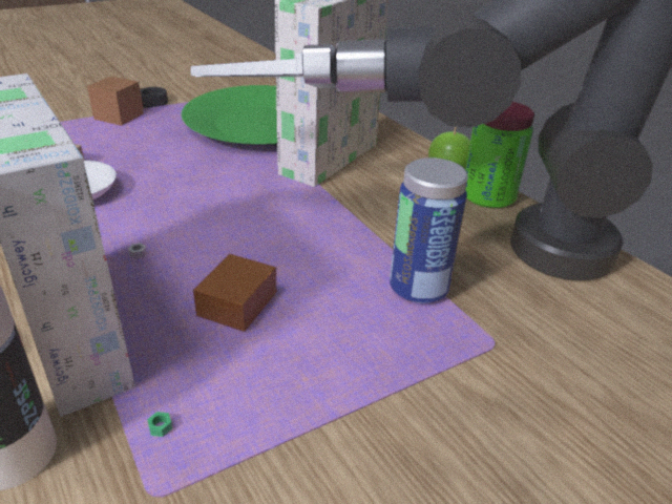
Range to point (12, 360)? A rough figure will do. 363 millimeters or so.
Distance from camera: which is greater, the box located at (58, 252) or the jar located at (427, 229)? The jar is deeper.
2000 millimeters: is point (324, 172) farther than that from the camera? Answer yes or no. No.
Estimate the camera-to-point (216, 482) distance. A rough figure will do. Point (216, 482) sits about 411 millimeters away.
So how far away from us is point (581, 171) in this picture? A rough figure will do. The camera is 557 millimeters from point (581, 171).
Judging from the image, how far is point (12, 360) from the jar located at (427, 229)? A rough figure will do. Looks like 335 millimeters.
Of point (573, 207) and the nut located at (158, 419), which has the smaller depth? The nut located at (158, 419) is in front.
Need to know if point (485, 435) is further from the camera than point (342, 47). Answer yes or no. No.
